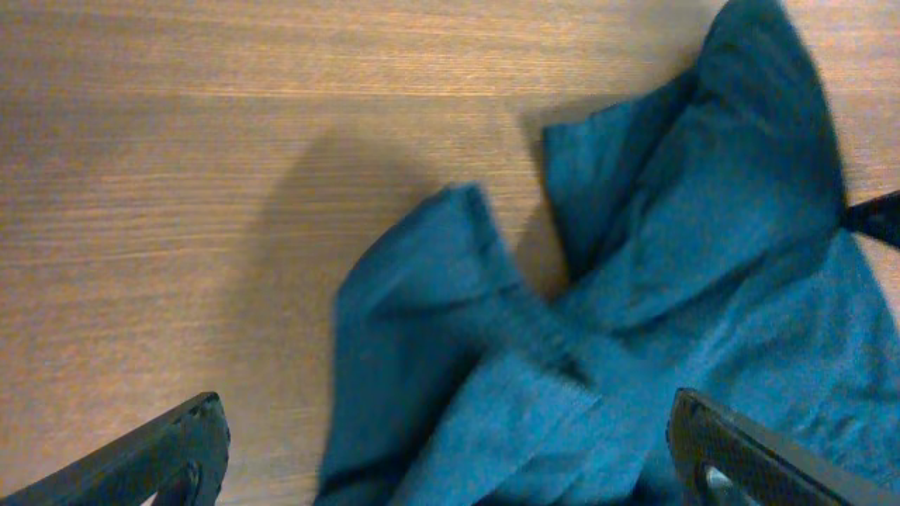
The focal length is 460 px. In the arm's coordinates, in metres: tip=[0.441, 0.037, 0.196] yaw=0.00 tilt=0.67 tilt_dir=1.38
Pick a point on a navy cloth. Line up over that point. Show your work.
Navy cloth: pixel (504, 387)
Spot straight below the gripper: (400, 369)
Offset right in the picture ≈ 0.059 m
Offset up in the picture ≈ -0.008 m
Picture right, in the arm's axes = (cos(yaw), sin(yaw)) = (cos(0.00), sin(0.00)) = (1.000, 0.000)
Picture up, in the arm's axes = (-sin(yaw), cos(yaw)) = (0.000, 1.000)
Move = offset right × picture right + offset up × picture up = 0.059 × (1.000, 0.000) + (-0.008) × (0.000, 1.000) = (0.059, -0.008) m
New position = tip + move = (0.441, 0.037) + (0.059, -0.008) = (0.500, 0.029) m
Length of the move = √(0.059² + (-0.008)²) = 0.060 m
Lined up already (within 0.02 m)? 0.060 ≥ 0.02, so no
